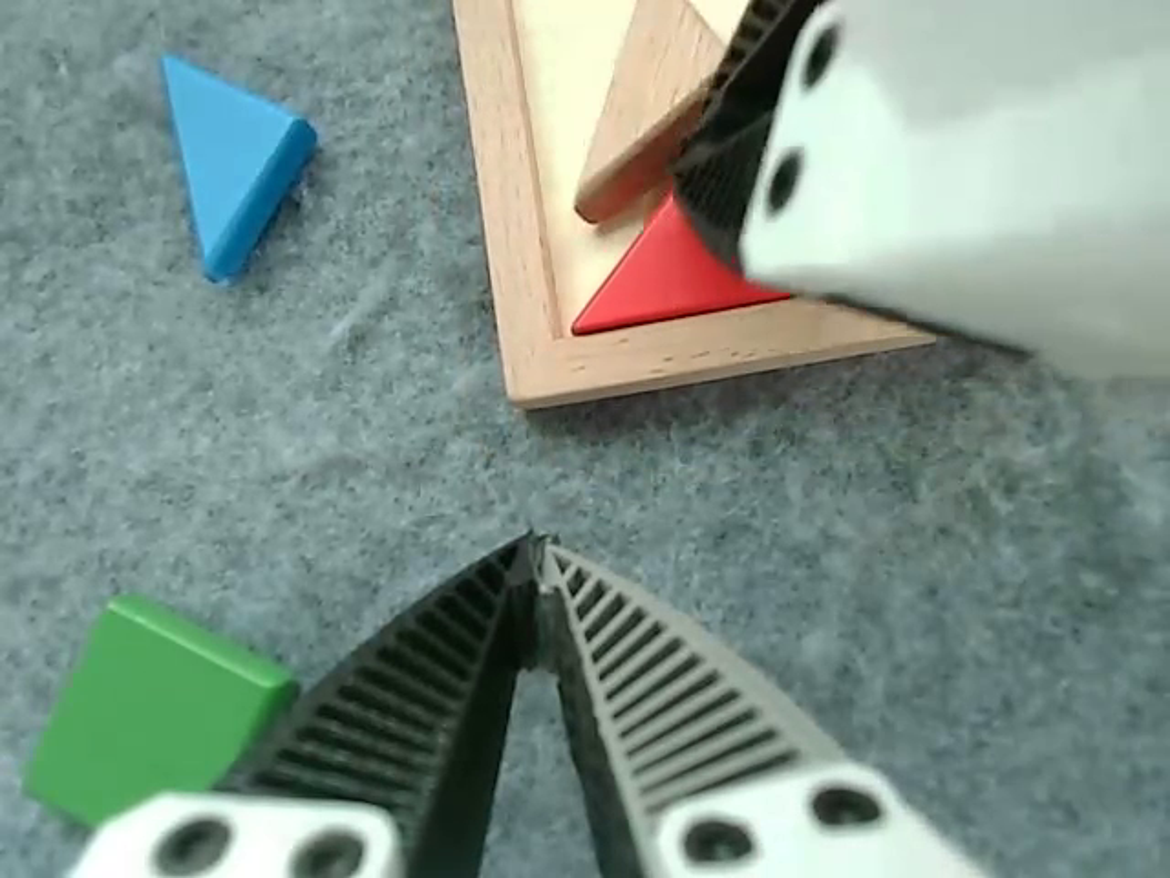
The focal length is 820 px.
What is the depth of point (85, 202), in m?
0.163
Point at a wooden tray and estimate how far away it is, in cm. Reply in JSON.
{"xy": [538, 55], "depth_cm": 15.1}
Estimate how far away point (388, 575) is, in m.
0.142
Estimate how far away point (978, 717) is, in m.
0.125
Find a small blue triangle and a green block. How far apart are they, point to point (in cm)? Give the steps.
Small blue triangle: at (245, 147), depth ~ 15.0 cm
Green block: at (159, 705), depth ~ 13.2 cm
Offset in the image plane ~ 9.5 cm
Depth offset = 15.0 - 13.2 = 1.8 cm
Total distance = sqrt(offset in the image plane**2 + depth offset**2) = sqrt(9.5**2 + 1.8**2) = 9.7 cm
